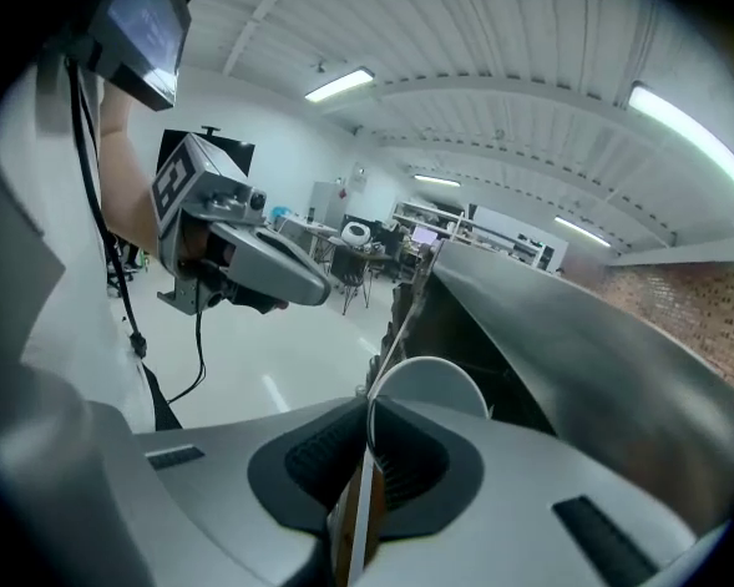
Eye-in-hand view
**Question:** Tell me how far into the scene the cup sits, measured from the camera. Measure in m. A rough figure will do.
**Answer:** approx. 0.1m

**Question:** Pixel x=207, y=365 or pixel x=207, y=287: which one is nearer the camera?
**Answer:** pixel x=207, y=287

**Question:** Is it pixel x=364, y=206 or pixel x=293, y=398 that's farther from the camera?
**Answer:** pixel x=364, y=206

